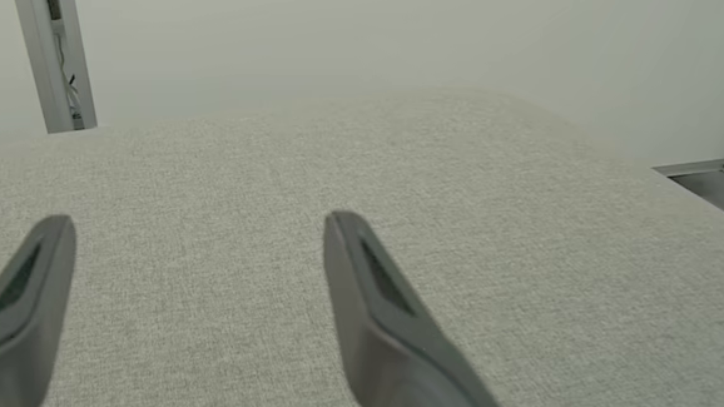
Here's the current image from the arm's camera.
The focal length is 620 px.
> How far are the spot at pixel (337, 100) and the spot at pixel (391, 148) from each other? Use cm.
The distance is about 10.4 centimetres.
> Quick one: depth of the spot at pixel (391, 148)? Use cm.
I'd say 44.8 centimetres.
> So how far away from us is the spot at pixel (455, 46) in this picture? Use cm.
The spot at pixel (455, 46) sits about 85.2 centimetres away.
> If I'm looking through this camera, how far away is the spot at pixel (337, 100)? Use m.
About 0.532 metres.
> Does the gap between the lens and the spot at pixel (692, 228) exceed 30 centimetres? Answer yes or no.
Yes.
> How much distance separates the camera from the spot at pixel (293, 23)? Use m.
About 0.757 metres.
